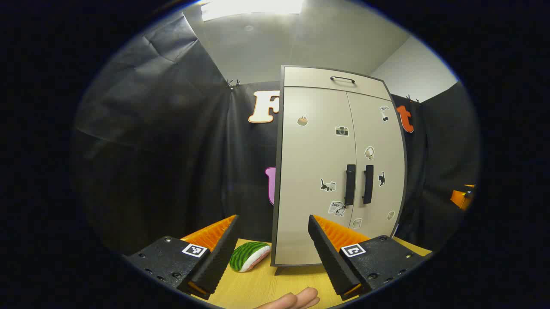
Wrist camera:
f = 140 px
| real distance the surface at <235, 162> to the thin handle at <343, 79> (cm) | 84.5 |
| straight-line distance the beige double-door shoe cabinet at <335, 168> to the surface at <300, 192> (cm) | 14.3 |
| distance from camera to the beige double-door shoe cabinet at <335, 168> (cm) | 40.7 |
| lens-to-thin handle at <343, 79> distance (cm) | 45.9 |
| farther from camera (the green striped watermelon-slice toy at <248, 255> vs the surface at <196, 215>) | surface at <196, 215> |
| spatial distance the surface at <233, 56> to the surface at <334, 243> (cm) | 234.8 |
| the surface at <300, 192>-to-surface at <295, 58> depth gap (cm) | 114.3 |
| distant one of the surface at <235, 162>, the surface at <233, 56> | surface at <233, 56> |
